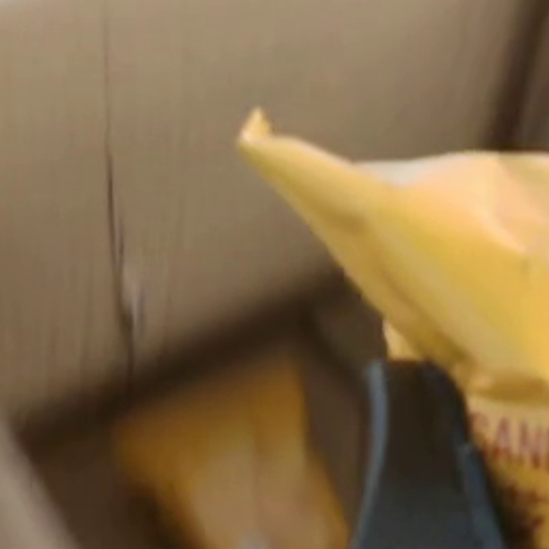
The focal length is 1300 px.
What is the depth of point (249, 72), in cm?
38.4
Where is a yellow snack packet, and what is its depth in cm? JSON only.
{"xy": [221, 454], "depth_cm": 41.5}
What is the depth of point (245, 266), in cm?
44.5
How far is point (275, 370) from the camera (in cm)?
44.9
